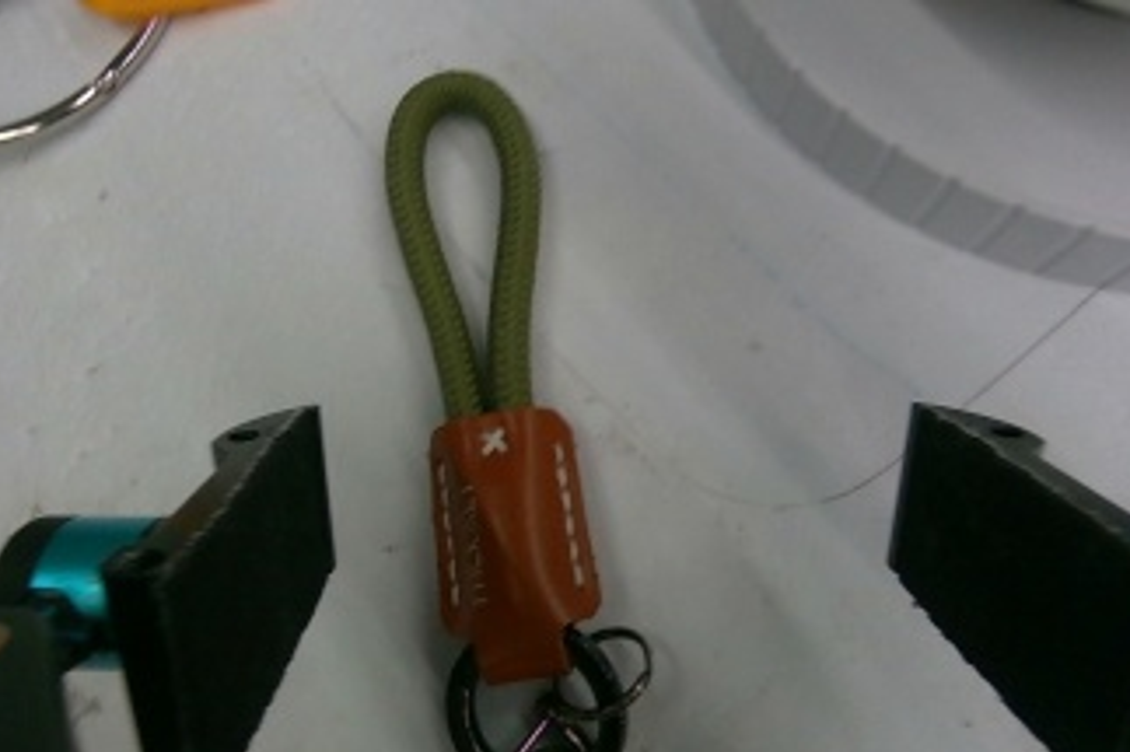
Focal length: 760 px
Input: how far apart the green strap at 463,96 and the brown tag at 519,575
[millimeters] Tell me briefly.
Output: I'd say 87 mm.
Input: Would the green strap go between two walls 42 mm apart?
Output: yes
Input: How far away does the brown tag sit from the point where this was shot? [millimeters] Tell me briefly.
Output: About 112 mm from the camera.
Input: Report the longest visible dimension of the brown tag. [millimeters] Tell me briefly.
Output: Roughly 40 mm.
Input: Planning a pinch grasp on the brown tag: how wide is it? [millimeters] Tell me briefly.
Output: Something like 23 mm.
